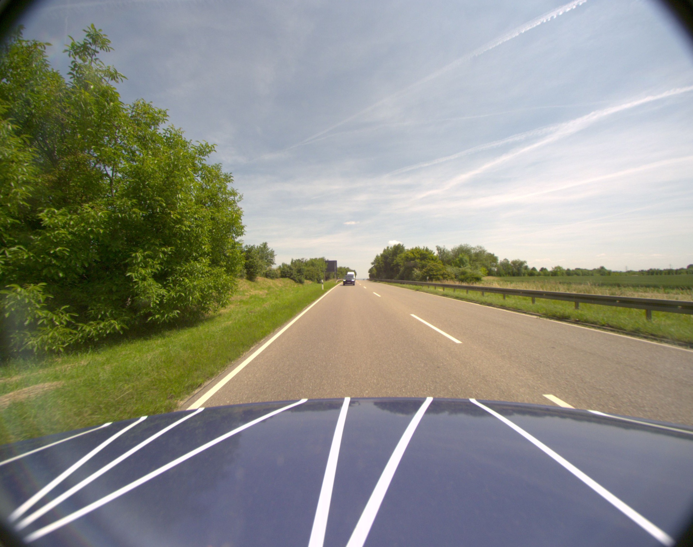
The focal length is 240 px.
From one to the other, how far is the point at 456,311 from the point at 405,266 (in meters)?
37.0

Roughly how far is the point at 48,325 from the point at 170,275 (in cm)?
249

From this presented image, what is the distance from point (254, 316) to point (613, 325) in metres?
11.5

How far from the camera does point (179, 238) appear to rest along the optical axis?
6.49 meters

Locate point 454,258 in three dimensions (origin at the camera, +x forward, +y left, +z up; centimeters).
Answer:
(6010, -2635, 430)

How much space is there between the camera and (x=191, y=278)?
673cm

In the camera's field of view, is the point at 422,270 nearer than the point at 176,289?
No

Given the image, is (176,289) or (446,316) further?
(446,316)

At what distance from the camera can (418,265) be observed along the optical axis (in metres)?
37.6

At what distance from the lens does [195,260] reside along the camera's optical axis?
7.51 metres

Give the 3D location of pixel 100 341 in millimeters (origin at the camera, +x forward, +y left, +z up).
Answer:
(5365, 5455, -1445)

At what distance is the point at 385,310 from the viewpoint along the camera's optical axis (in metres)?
11.0

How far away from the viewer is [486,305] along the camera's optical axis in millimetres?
11561

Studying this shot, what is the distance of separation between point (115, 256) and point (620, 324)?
1280 cm

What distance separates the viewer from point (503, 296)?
12.4 m

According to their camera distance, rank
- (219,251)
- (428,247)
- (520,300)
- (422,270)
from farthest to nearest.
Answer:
(428,247) → (422,270) → (520,300) → (219,251)

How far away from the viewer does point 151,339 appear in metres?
7.07

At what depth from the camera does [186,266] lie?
7.81m

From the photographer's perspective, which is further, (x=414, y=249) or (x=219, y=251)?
(x=414, y=249)

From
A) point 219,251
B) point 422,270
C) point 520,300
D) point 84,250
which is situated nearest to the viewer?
point 84,250

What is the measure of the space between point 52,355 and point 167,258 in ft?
10.2

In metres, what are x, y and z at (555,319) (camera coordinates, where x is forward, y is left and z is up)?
(7.66, -6.55, -1.35)

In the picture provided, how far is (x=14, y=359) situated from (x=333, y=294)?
16.7m
